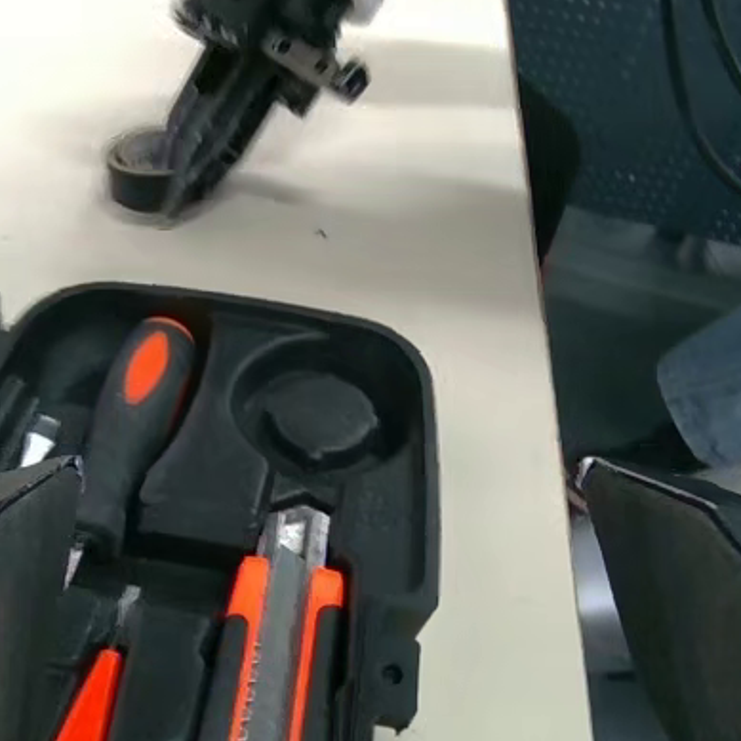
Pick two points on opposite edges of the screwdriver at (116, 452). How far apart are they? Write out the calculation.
Physical span ≈ 2.1 cm
Opposite edges: (86, 441), (150, 465)
Span in pixels = √((150 − 86)² + (465 − 441)²) = 68 px
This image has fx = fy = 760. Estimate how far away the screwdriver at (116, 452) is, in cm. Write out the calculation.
Depth = focal length × physical span ÷ span in pixels = 760 × 2.1 ÷ 68 = 23.5 cm
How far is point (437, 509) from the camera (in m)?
0.208
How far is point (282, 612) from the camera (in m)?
0.194
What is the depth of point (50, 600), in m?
0.093
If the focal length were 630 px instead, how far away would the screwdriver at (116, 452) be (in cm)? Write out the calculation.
Depth = focal length × physical span ÷ span in pixels = 630 × 2.1 ÷ 68 = 19.5 cm
